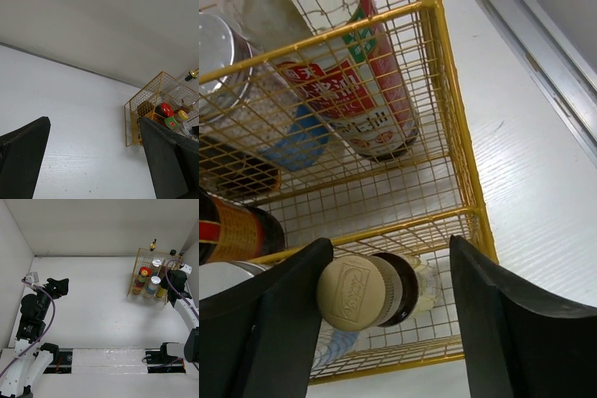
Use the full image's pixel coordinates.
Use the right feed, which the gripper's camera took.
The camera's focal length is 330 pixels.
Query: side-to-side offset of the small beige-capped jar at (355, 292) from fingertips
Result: Maybe 1.0 cm to the left.
